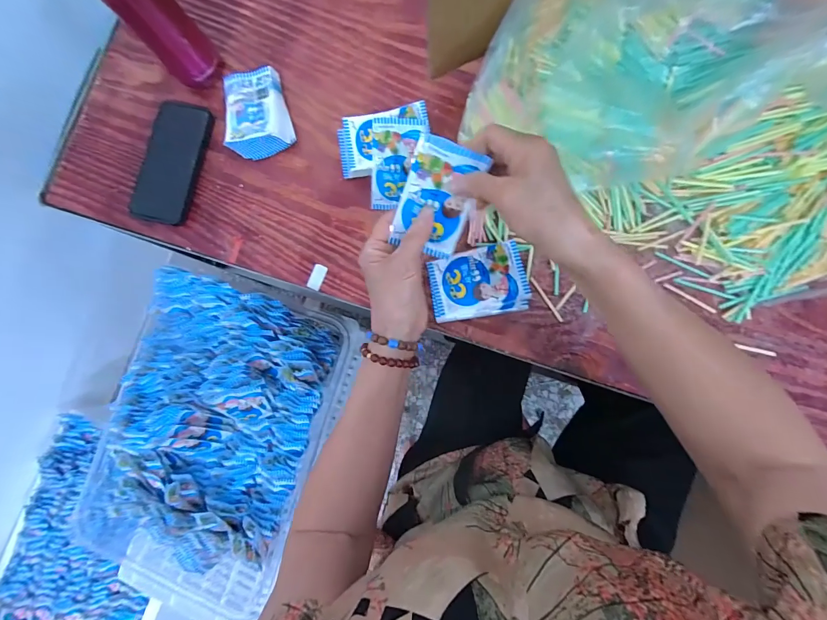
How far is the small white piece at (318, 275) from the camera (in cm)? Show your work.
Endpoints: (322, 265), (311, 289)
True span ≈ 3.4 cm
Span in pixels = √((322 - 311)² + (289 - 265)²) = 26 px
Focal length ≈ 360 px
Distance from the camera = focal length × true span / span in pixels = 360 × 3.4 / 26 = 47.1 cm
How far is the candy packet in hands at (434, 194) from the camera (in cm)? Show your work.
Endpoints: (466, 148), (425, 253)
True span ≈ 10.4 cm
Span in pixels = √((466 - 425)² + (253 - 148)²) = 113 px
Distance from the camera = focal length × true span / span in pixels = 360 × 10.4 / 113 = 33.1 cm
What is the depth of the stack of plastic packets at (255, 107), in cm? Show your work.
Endpoints: (260, 67), (259, 160)
True span ≈ 12.5 cm
Span in pixels = √((260 - 259)² + (160 - 67)²) = 93 px
Distance from the camera = focal length × true span / span in pixels = 360 × 12.5 / 93 = 48.4 cm
